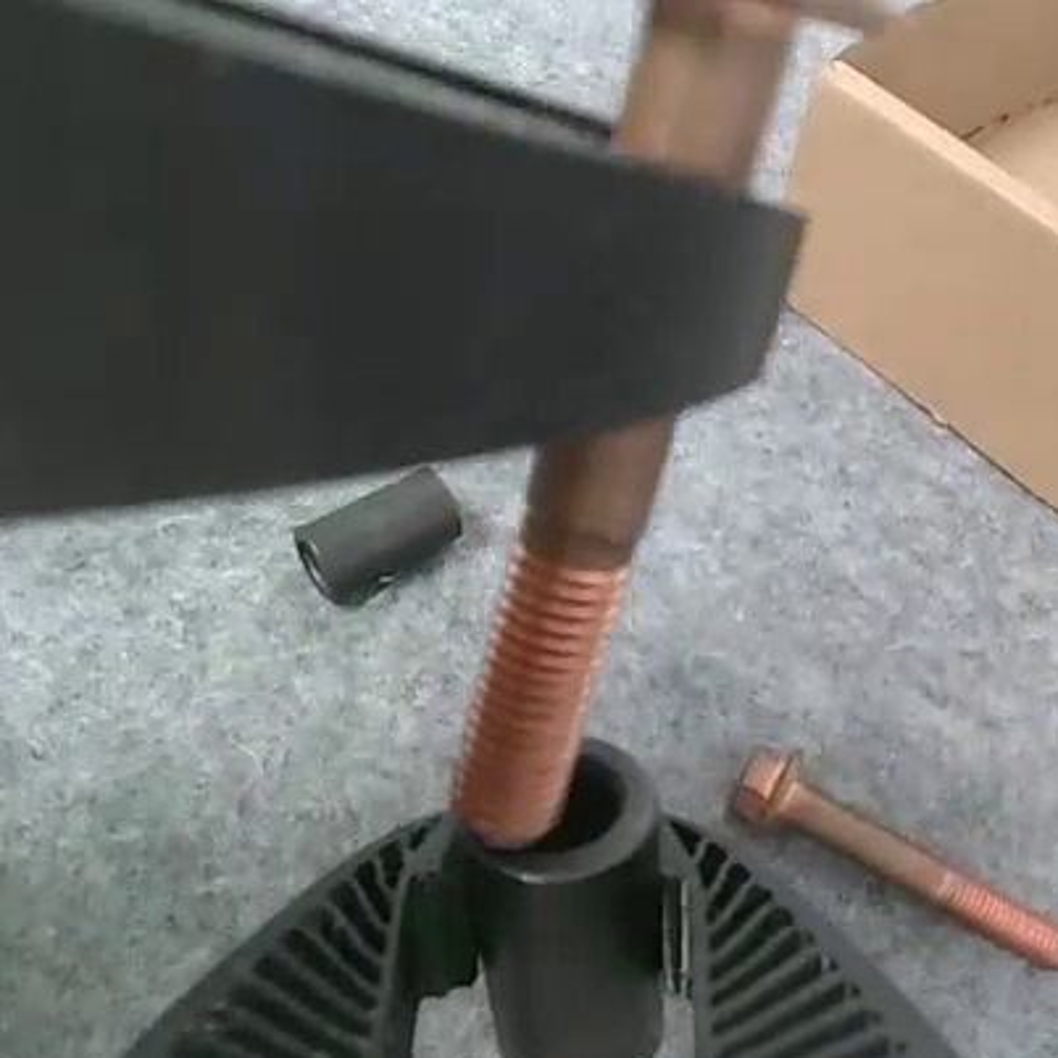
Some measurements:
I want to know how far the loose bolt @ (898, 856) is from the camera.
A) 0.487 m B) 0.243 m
B
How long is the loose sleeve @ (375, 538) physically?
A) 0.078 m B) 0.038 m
B
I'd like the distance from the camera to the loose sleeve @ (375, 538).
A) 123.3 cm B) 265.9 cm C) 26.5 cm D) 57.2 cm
C
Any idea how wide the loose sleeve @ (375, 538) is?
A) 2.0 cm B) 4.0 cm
A
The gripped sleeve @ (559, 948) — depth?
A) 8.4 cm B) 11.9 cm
B
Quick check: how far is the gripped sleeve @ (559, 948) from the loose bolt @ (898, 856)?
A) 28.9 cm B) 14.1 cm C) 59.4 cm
B
